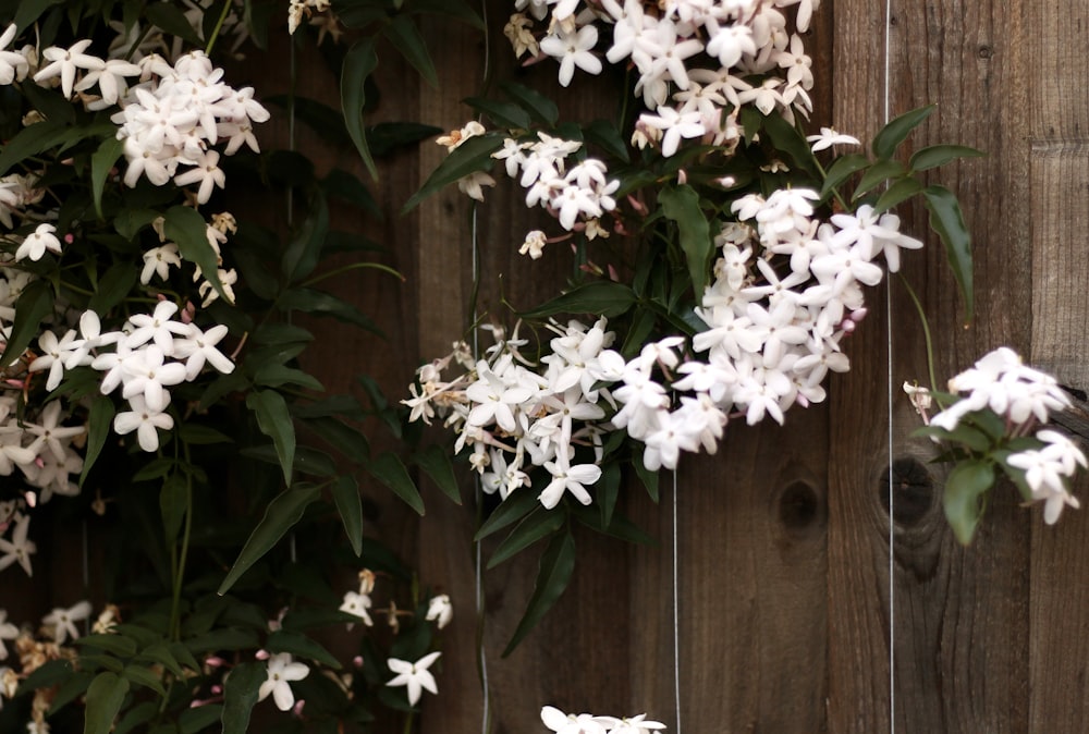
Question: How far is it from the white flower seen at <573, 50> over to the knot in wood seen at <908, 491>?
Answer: 0.222 m

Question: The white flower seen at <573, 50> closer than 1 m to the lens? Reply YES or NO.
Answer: YES

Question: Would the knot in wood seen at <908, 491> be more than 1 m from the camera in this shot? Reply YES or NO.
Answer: NO

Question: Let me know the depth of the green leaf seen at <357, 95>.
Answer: 0.598 m

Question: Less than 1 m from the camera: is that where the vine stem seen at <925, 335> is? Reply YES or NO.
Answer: YES

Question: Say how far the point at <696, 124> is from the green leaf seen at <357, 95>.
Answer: 0.134 m

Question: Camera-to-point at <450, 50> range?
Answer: 0.655 m

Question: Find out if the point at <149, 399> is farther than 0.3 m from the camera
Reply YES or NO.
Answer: YES

